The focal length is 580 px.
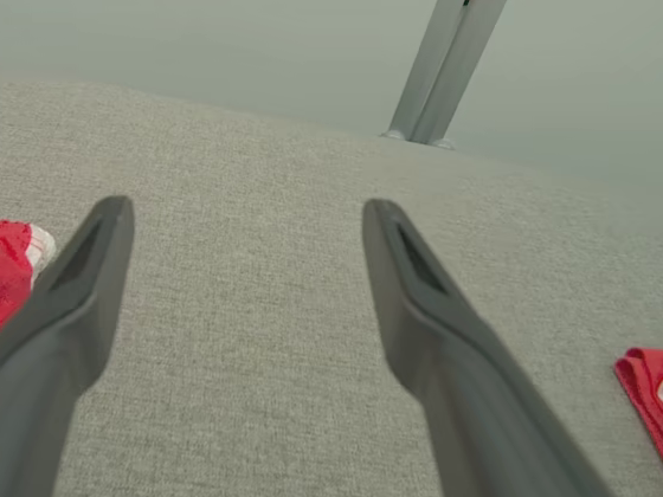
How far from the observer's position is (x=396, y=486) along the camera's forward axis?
213 mm

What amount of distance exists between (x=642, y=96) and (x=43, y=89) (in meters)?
0.714

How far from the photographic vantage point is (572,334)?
0.305 metres

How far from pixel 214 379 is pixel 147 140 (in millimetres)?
181

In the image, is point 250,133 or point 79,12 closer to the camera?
point 250,133

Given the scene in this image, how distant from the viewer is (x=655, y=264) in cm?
38.7

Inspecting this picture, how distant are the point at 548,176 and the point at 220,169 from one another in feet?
0.880

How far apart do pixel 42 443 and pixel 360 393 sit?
18.0 cm

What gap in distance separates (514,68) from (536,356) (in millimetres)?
541

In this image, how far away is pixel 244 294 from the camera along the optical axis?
0.258 metres

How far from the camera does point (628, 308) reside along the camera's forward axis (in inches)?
13.24

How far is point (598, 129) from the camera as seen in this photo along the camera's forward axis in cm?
79.7

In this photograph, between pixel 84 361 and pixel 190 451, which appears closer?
pixel 84 361

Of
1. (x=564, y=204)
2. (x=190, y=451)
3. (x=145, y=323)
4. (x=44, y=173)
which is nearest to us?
(x=190, y=451)

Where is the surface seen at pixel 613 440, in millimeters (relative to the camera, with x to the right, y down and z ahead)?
(111, 76, 261)

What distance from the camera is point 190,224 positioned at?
0.937ft

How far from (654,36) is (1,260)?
0.776m

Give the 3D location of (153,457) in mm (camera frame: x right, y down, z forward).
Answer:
(-59, 69, 192)

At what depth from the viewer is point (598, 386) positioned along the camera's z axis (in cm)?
28.2

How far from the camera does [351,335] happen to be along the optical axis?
25.9 centimetres

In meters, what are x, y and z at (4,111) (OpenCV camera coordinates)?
(-0.202, -0.084, 0.325)

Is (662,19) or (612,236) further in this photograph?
(662,19)

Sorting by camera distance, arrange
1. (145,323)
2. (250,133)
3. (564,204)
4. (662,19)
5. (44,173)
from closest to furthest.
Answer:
(145,323) → (44,173) → (250,133) → (564,204) → (662,19)
